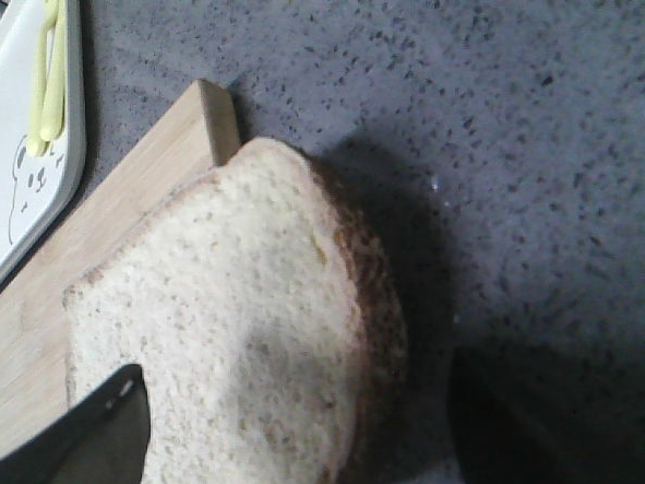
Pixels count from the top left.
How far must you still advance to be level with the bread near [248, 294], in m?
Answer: 0.03 m along the approach axis.
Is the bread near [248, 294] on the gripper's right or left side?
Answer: The bread near [248, 294]? left.
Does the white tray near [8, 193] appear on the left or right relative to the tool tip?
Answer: Left, as far as I can tell.
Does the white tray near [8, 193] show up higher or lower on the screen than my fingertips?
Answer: The white tray near [8, 193] is higher in the picture.
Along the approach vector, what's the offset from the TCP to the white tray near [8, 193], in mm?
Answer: Roughly 300 mm.
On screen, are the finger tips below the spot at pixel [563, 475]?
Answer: No.
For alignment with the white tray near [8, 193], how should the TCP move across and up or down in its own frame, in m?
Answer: Move 0.22 m to the left and 0.03 m down.
